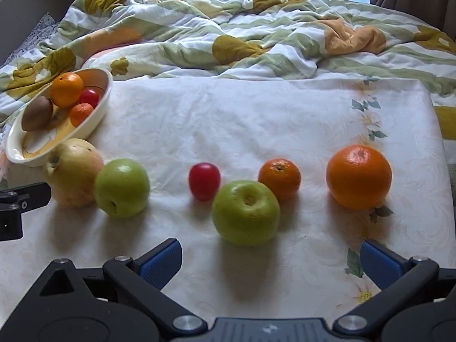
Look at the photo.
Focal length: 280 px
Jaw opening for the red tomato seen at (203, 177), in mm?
28 mm
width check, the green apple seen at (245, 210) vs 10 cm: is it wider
No
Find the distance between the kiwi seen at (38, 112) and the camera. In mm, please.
296 mm
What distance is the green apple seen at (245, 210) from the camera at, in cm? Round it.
19 cm
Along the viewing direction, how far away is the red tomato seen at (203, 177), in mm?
235 mm
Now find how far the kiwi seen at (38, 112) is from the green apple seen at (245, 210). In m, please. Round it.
0.35 m
